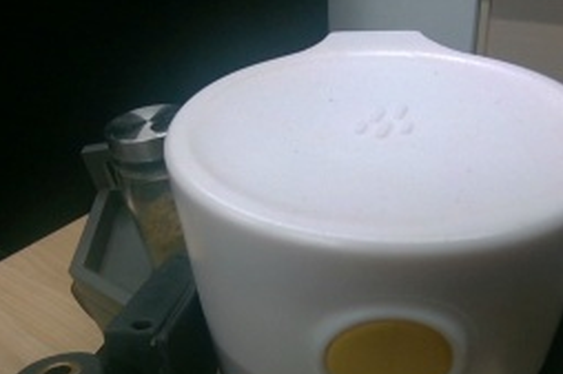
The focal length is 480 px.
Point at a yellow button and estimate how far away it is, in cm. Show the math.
Location: (389, 357)
Edge pixels: (326, 358), (451, 358)
Span in the image = 451 - 326 = 125 px
Physical span ≈ 1.5 cm
Depth = focal length * physical span / span in the image = 480 * 1.5 / 125 = 5.8 cm
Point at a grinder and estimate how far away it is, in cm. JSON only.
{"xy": [395, 169], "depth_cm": 5.7}
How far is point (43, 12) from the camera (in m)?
0.634
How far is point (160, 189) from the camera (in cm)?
29.2
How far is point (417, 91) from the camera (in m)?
0.071
